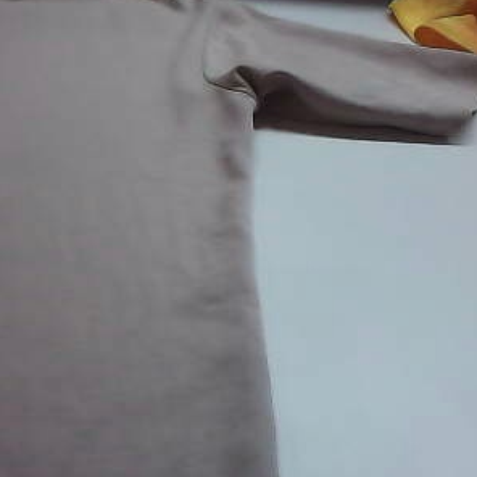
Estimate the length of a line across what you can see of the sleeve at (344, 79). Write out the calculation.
Physical size ≈ 21.0 cm
Edge pixels: (205, 48), (475, 109)
Size in pixels = √((475 − 205)² + (109 − 48)²) = 277 px
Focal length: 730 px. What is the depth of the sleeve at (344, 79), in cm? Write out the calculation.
Depth = focal length × physical size ÷ size in pixels = 730 × 21.0 ÷ 277 = 55.3 cm
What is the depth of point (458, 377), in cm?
30.8
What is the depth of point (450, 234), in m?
0.40
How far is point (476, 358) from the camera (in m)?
0.32
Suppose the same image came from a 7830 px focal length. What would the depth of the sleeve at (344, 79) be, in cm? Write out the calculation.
Depth = focal length × physical size ÷ size in pixels = 7830 × 21.0 ÷ 277 = 593.6 cm
